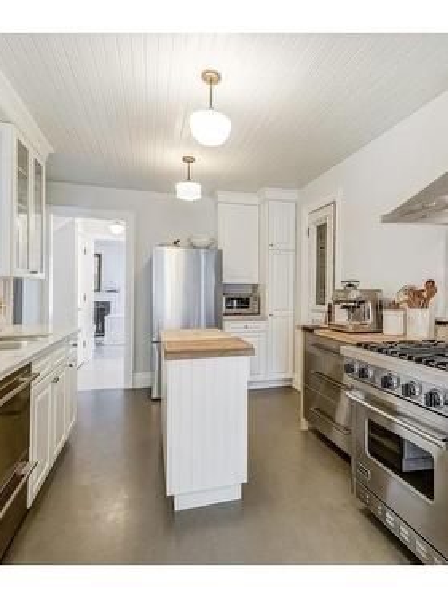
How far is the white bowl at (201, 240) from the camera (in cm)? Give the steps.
Opposite edges: (187, 241), (216, 241)
Physical span ≈ 35.6 cm
Span in pixels = 216 − 187 = 29 px
Focal length ≈ 360 px
Depth = focal length × physical span ÷ span in pixels = 360 × 35.6 ÷ 29 = 441.9 cm
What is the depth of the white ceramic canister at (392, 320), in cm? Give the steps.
Opposite edges: (393, 308), (393, 336)
Physical span ≈ 20.5 cm
Span in pixels = 336 − 308 = 28 px
Depth = focal length × physical span ÷ span in pixels = 360 × 20.5 ÷ 28 = 263.6 cm
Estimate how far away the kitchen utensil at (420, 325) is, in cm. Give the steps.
Opposite edges: (420, 308), (420, 339)
Physical span ≈ 22.2 cm
Span in pixels = 339 − 308 = 31 px
Depth = focal length × physical span ÷ span in pixels = 360 × 22.2 ÷ 31 = 257.8 cm
